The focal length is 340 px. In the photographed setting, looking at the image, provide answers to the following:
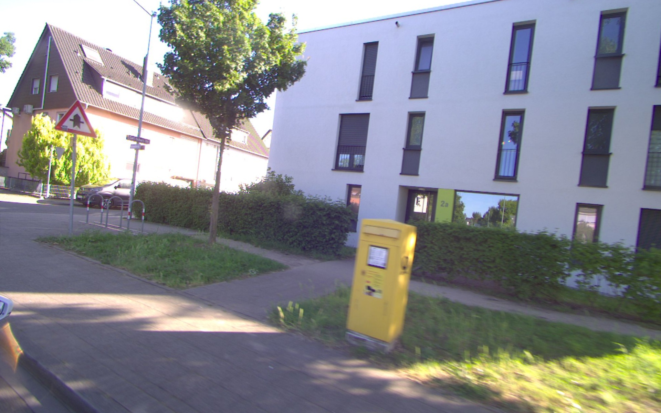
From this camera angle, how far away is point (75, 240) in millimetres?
7403

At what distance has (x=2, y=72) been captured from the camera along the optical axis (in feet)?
103

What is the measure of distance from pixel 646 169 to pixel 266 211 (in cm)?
1126

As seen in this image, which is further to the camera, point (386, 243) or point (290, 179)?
point (290, 179)

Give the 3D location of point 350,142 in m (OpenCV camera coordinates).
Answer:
(0.78, -2.97, 14.39)

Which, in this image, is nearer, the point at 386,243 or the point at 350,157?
the point at 386,243

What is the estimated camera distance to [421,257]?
8075 mm

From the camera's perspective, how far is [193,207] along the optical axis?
12517 mm

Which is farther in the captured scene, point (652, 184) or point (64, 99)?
point (64, 99)

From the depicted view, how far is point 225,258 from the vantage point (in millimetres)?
7131

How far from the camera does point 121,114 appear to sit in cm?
2682

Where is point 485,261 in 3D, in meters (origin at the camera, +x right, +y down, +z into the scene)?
(3.38, 0.96, 7.50)

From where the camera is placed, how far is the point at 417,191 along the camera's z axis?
14.0 m

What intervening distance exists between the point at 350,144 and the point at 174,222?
7.70 meters

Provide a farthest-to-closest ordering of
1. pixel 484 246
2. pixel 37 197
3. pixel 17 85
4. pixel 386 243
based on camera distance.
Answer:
pixel 17 85, pixel 37 197, pixel 484 246, pixel 386 243

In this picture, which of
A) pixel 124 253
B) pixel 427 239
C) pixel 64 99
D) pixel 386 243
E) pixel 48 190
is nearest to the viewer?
pixel 386 243

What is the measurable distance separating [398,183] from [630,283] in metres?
7.82

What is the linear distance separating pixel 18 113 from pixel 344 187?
105ft

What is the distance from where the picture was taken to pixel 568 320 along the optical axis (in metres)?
5.76

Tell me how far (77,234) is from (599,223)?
48.1 ft

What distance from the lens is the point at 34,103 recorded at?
27853 mm

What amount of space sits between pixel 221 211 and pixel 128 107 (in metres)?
22.4

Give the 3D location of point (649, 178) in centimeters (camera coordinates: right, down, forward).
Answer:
(920, -104, 983)
